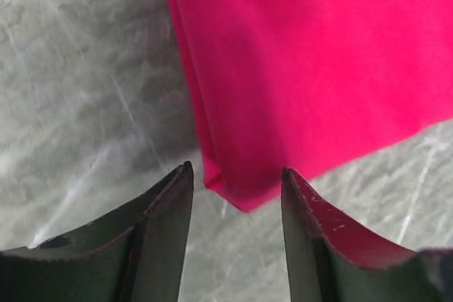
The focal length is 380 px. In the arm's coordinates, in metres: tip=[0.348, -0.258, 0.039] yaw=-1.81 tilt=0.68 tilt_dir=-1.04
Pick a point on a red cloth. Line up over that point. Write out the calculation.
Red cloth: at (344, 23)
Going straight down, the gripper lands at: (227, 165)
Error right in the picture ≈ 0.059 m
Error up in the picture ≈ 0.053 m
Picture right, in the arm's axes = (cos(yaw), sin(yaw)) = (cos(-1.81), sin(-1.81)) = (-0.237, -0.972)
Picture up, in the arm's axes = (-sin(yaw), cos(yaw)) = (0.972, -0.237)
Move = error right · picture right + error up · picture up = 0.059 · (-0.237, -0.972) + 0.053 · (0.972, -0.237) = (0.038, -0.070) m
Goal = tip + move = (0.348, -0.258) + (0.038, -0.070) = (0.386, -0.328) m
Length of the move = √(0.038² + (-0.070)²) = 0.080 m
Lined up already (within 0.02 m)? 0.080 ≥ 0.02, so no
